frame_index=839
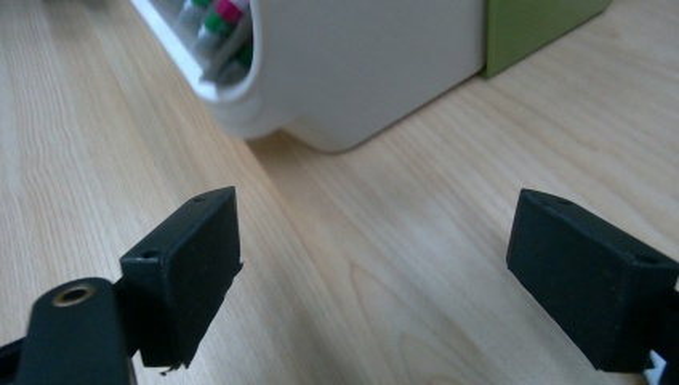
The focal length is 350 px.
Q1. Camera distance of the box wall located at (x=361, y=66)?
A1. 12.8cm

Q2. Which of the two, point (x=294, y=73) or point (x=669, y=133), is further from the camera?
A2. point (x=669, y=133)

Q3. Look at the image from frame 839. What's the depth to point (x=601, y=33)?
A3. 21.7cm

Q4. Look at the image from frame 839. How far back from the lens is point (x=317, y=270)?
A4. 13.4cm

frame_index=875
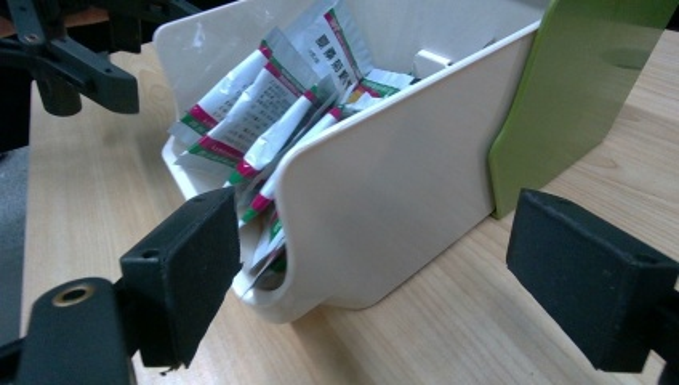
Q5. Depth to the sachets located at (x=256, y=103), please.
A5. 17.7cm

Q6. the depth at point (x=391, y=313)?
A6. 17.2cm

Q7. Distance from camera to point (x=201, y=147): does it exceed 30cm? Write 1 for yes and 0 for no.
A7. 0

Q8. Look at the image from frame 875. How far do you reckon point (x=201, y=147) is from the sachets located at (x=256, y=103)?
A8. 3.7cm

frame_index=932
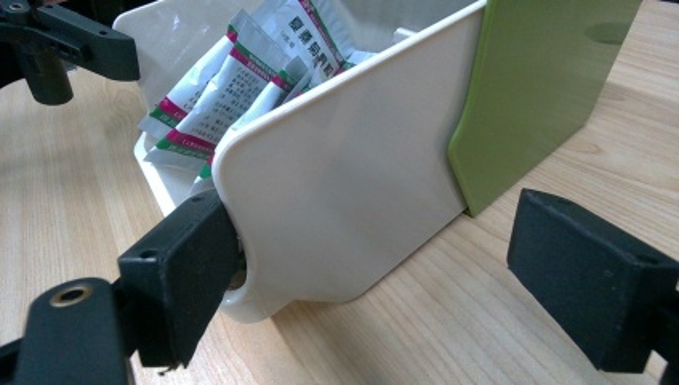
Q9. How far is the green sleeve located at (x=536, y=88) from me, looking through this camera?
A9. 15.2cm

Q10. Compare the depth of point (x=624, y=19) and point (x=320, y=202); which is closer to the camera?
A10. point (x=320, y=202)

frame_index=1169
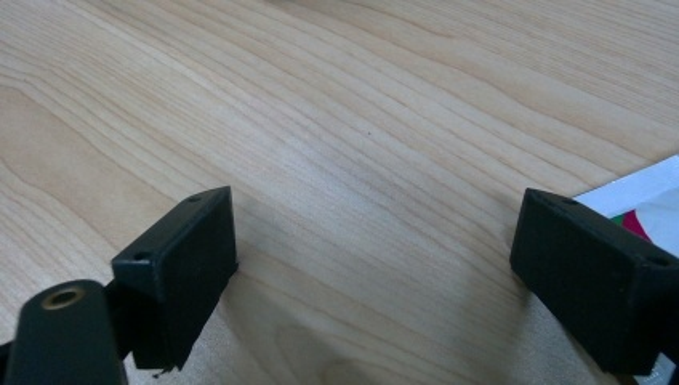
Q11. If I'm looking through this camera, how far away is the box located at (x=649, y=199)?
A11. 9.5cm

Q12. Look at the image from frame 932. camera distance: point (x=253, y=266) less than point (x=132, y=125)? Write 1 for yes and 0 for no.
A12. 1

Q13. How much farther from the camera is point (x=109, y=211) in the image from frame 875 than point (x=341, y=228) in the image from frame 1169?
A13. 14.0cm

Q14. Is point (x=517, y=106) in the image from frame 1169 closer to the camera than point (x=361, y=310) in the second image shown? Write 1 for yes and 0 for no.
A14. 1

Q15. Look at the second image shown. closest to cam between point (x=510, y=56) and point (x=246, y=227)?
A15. point (x=510, y=56)

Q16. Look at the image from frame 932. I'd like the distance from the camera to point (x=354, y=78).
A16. 7.9cm

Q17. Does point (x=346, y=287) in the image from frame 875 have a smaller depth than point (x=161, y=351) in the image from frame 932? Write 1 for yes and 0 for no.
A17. 0

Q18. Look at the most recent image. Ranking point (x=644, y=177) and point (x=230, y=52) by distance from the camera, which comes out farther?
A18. point (x=230, y=52)

